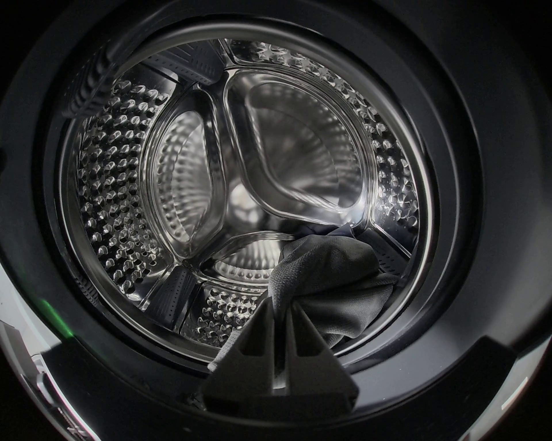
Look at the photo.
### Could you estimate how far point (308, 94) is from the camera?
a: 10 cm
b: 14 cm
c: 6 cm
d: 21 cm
d

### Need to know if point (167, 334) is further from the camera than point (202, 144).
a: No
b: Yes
a

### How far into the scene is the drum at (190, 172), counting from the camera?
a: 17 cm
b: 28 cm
b

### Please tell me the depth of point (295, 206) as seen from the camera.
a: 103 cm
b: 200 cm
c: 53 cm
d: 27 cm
d

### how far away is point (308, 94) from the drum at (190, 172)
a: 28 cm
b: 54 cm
a

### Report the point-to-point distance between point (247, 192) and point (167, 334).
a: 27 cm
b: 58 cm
a

